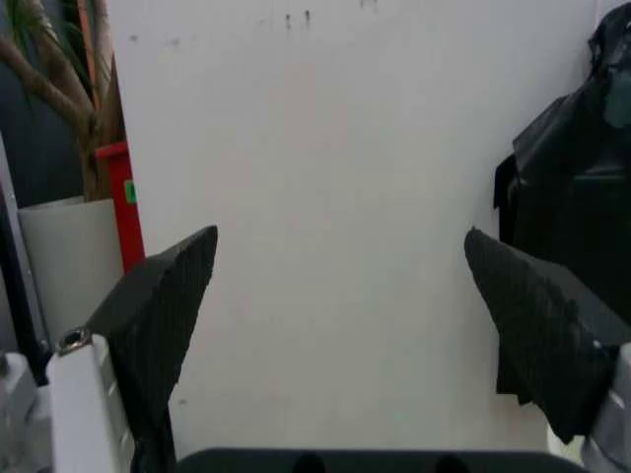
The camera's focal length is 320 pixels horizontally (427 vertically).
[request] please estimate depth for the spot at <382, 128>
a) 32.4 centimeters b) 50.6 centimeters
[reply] b
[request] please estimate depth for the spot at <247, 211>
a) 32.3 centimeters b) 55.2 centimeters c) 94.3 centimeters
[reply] b
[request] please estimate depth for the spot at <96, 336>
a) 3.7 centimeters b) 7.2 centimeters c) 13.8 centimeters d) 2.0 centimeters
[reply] b
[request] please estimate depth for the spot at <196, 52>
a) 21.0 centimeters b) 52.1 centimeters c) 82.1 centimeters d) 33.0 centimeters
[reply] b
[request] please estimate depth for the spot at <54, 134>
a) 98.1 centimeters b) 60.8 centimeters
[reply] a
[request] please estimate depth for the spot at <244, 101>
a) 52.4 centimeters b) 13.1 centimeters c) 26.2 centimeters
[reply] a
